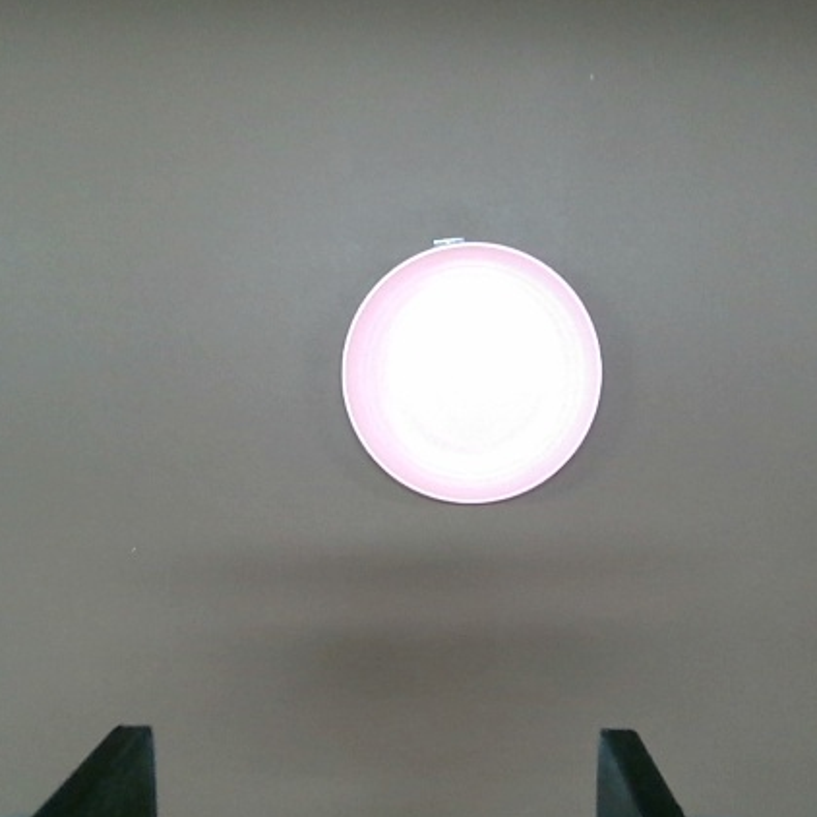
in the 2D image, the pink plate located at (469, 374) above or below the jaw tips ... Above.
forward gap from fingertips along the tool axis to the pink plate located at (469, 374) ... 43.8 cm.
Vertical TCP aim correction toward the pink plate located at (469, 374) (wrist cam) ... Up.
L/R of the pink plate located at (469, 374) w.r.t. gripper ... Right.
